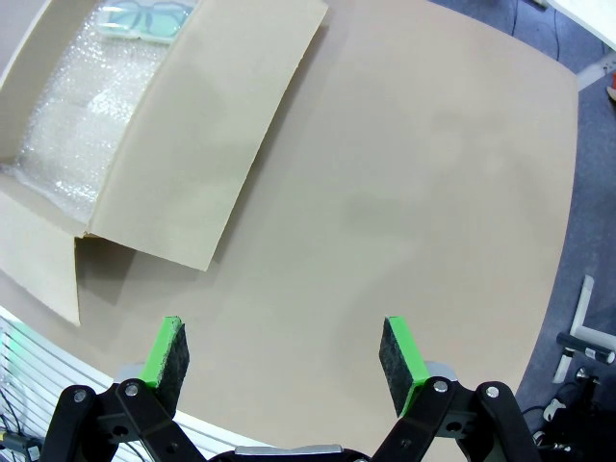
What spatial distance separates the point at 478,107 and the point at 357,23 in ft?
0.59

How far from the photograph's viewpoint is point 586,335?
1.05 m

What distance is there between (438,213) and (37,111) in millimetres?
560

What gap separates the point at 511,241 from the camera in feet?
1.18

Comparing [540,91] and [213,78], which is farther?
[540,91]

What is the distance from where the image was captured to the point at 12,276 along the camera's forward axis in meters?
0.33

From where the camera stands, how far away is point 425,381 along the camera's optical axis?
100 millimetres

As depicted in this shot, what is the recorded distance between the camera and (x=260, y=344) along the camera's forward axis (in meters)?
0.37

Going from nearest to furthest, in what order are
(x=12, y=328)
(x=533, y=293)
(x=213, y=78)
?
1. (x=213, y=78)
2. (x=533, y=293)
3. (x=12, y=328)

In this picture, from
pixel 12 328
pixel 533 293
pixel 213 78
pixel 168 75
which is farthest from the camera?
pixel 12 328

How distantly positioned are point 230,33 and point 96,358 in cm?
42.0

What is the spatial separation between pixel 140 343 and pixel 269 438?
193 mm

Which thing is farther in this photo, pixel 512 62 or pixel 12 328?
pixel 12 328

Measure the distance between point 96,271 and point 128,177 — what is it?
0.545 feet

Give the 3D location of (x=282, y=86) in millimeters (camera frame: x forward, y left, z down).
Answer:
(344, 27, -160)

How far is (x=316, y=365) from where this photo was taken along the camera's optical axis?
36.6 cm

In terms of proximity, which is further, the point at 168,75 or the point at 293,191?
the point at 293,191

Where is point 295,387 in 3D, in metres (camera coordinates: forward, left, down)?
(0.366, 0.015, 0.168)

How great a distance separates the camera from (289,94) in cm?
37.3

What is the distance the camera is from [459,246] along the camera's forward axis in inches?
14.28

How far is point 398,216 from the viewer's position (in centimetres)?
36.6

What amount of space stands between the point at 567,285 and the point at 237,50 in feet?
5.00

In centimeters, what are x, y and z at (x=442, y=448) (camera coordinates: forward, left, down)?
(35.8, -16.8, 26.4)
